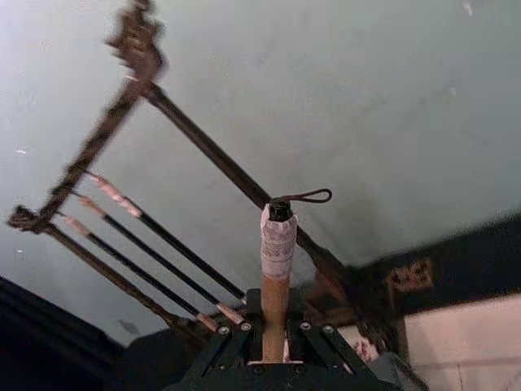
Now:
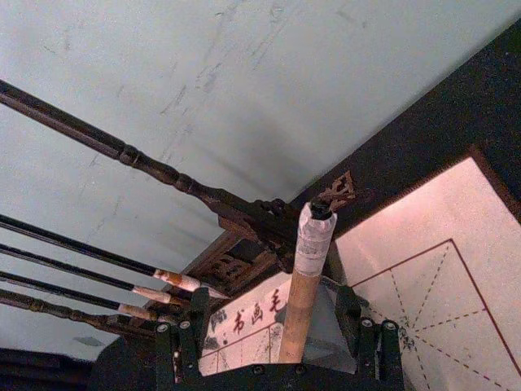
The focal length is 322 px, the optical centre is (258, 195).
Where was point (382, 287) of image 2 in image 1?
[446, 380]
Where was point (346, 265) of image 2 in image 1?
[411, 346]
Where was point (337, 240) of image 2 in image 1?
[406, 320]
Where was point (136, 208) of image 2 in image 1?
[225, 231]
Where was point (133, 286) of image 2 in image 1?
[217, 301]
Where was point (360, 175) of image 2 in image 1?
[441, 267]
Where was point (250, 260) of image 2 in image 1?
[323, 310]
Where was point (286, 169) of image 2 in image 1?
[369, 238]
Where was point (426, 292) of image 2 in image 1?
out of view
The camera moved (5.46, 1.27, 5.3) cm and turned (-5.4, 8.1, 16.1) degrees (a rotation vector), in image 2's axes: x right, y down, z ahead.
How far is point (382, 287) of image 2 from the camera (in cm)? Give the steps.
In image 1: (446, 380)
Lens distortion: small
Without the rotation = (446, 380) rotated by (5.4, -8.1, -16.1) degrees = (418, 284)
Parallax in x = 418 − 382 = 36 px
Pixels from centre = 418 − 258 = 160 px
Depth = (focal length × move right − pixels from centre × move ahead) / parallax = (322 × 5.46 − 160 × 5.3) / 36 = (1758.12 − 848) / 36 = 910.12 / 36 = 25.3 cm
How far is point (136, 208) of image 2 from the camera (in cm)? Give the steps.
In image 1: (225, 231)
Lens distortion: small
Without the rotation = (225, 231) rotated by (5.4, -8.1, -16.1) degrees = (186, 216)
Parallax in x = 186 − 136 = 50 px
Pixels from centre = 186 − 258 = -72 px
Depth = (focal length × move right − pixels from centre × move ahead) / parallax = (322 × 5.46 − (-72) × 5.3) / 50 = (1758.12 − (-381.6)) / 50 = 2139.72 / 50 = 42.8 cm
